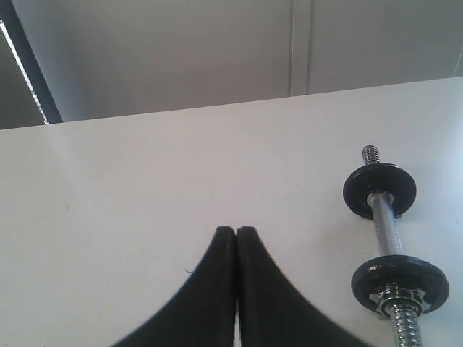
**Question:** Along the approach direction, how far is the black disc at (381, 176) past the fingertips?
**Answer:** Approximately 32.5 centimetres.

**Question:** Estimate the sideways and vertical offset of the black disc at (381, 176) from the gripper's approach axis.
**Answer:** Right 19.4 centimetres, then down 11.4 centimetres.

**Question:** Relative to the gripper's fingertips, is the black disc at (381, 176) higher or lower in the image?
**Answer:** Higher.

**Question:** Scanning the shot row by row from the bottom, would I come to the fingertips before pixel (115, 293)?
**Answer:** No.

